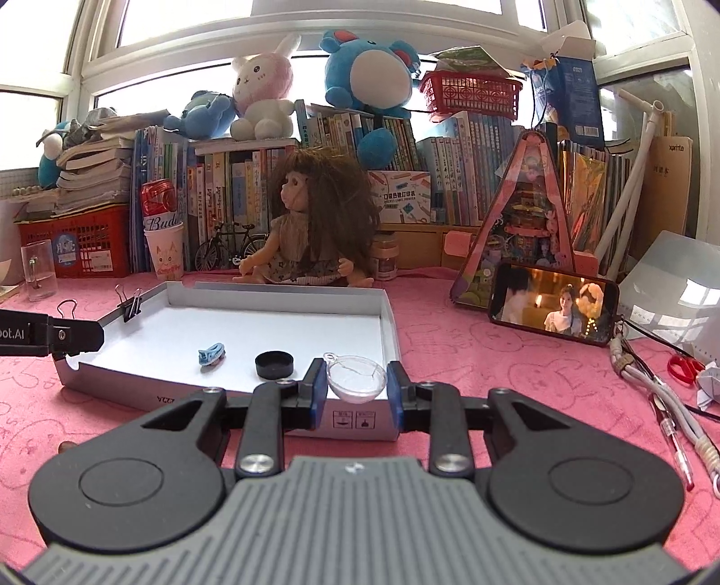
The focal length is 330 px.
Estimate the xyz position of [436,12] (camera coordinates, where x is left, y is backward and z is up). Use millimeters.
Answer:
(-198, -604, 674)

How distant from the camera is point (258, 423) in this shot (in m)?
0.072

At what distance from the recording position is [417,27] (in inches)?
24.43

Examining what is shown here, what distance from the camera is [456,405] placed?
3.22 inches

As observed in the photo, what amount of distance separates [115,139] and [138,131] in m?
0.052

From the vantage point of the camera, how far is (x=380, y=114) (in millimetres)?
619

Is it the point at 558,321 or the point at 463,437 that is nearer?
the point at 463,437

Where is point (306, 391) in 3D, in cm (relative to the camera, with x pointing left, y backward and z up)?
(1.5, -10.1, -3.3)

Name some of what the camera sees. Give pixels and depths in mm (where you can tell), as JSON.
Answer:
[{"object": "small black binder clip", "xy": [131, 306], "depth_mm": 326}, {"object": "shallow white box lid", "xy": [279, 288], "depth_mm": 412}, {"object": "pen", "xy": [675, 446]}, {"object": "small light-blue clip", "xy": [212, 353], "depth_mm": 279}, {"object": "black round cap", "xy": [275, 363], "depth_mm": 283}, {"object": "clear plastic half-shell", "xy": [357, 377]}]

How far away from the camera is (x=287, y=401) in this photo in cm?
9.6

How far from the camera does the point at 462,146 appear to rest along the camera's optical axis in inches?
22.83

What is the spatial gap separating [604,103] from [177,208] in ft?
3.650

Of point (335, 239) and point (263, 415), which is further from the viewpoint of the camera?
point (335, 239)

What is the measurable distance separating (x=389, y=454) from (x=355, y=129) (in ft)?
1.935

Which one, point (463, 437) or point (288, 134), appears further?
point (288, 134)

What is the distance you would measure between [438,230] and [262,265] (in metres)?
0.319

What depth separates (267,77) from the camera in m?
0.590

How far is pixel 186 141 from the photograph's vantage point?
593 millimetres
